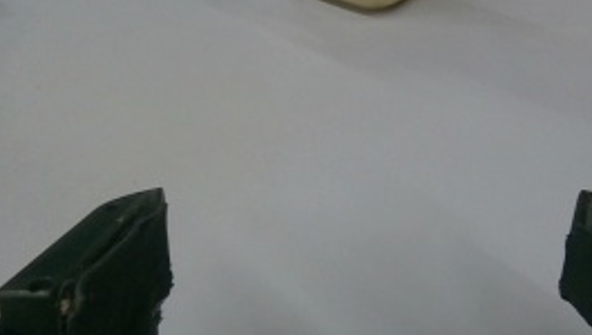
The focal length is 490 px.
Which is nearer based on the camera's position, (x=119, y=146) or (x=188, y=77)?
(x=119, y=146)

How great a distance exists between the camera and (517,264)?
6.31 inches

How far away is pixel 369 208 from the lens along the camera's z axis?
0.19 m

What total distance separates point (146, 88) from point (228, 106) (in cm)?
5.4

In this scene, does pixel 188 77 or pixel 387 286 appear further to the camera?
pixel 188 77

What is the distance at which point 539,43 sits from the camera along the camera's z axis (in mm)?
254

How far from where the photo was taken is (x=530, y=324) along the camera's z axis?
5.68 inches

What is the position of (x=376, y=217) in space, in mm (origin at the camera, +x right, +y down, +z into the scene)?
(31, 19, 183)

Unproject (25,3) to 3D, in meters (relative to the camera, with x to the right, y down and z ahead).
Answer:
(-0.200, -0.121, 0.372)

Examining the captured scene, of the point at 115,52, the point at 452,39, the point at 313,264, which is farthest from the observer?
the point at 115,52

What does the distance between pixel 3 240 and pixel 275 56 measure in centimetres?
16.0

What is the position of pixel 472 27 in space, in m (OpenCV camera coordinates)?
(0.100, -0.079, 0.273)

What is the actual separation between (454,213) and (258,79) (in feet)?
0.43

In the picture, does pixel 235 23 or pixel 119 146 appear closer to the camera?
pixel 119 146

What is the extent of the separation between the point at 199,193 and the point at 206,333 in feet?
0.21

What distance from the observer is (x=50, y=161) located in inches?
9.18

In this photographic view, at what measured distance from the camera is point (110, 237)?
0.07m

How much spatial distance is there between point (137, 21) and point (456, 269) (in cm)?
26.5

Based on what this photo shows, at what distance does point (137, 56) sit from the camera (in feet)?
0.97

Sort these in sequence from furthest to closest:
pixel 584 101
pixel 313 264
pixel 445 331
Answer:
pixel 584 101
pixel 313 264
pixel 445 331

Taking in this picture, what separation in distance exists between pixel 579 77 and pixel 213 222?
18.5 centimetres

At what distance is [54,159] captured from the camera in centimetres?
23.4

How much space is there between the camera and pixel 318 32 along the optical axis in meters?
0.29
